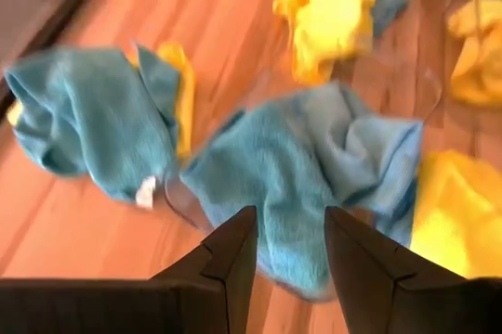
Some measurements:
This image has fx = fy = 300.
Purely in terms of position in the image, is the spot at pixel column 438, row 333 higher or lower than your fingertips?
lower

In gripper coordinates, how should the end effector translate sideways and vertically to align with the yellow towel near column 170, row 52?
left by 5.2 inches, up by 2.6 inches

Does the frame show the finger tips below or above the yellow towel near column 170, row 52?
below

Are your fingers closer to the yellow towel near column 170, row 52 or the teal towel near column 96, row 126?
the teal towel

